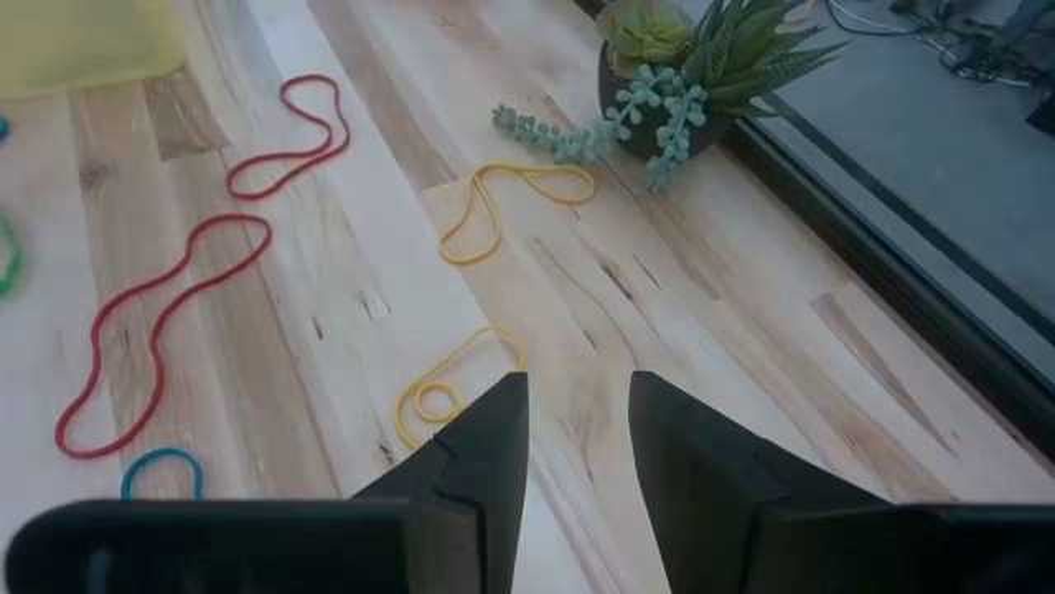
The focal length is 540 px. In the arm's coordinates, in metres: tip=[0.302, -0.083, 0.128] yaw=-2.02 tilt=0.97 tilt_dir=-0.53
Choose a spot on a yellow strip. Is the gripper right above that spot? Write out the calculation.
Yellow strip: at (419, 386)
Where the gripper would land: (515, 539)
Gap right in the image: about -0.049 m
Gap up in the image: about 0.069 m
Image right, in the arm's axes = (cos(yaw), sin(yaw)) = (cos(-2.02), sin(-2.02)) = (-0.434, -0.901)
Image up, in the arm's axes = (-sin(yaw), cos(yaw)) = (0.901, -0.434)
Move = gap right * image right + gap up * image up = -0.049 * (-0.434, -0.901) + 0.069 * (0.901, -0.434) = (0.083, 0.014) m
New position = tip + move = (0.302, -0.083) + (0.083, 0.014) = (0.385, -0.069) m
Length of the move = sqrt(0.083^2 + 0.014^2) = 0.084 m
Lined up (within 0.02 m)? 0.084 >= 0.02, so no
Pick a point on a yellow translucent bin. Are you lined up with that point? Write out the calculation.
Yellow translucent bin: at (75, 42)
Where the gripper would land: (515, 539)
Gap right in the image: about -0.285 m
Gap up in the image: about 0.273 m
Image right, in the arm's axes = (cos(yaw), sin(yaw)) = (cos(-2.02), sin(-2.02)) = (-0.434, -0.901)
Image up, in the arm's axes = (-sin(yaw), cos(yaw)) = (0.901, -0.434)
Move = gap right * image right + gap up * image up = -0.285 * (-0.434, -0.901) + 0.273 * (0.901, -0.434) = (0.370, 0.138) m
New position = tip + move = (0.302, -0.083) + (0.370, 0.138) = (0.672, 0.055) m
Length of the move = sqrt(0.370^2 + 0.138^2) = 0.395 m
Lined up (within 0.02 m)? 0.395 >= 0.02, so no
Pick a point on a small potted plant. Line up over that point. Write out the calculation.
Small potted plant: at (683, 73)
Where the gripper would land: (515, 539)
Gap right in the image: about 0.085 m
Gap up in the image: about 0.240 m
Image right, in the arm's axes = (cos(yaw), sin(yaw)) = (cos(-2.02), sin(-2.02)) = (-0.434, -0.901)
Image up, in the arm's axes = (-sin(yaw), cos(yaw)) = (0.901, -0.434)
Move = gap right * image right + gap up * image up = 0.085 * (-0.434, -0.901) + 0.240 * (0.901, -0.434) = (0.179, -0.181) m
New position = tip + move = (0.302, -0.083) + (0.179, -0.181) = (0.481, -0.264) m
Length of the move = sqrt(0.179^2 + (-0.181)^2) = 0.255 m
Lined up before the move (within 0.02 m)? 0.255 >= 0.02, so no
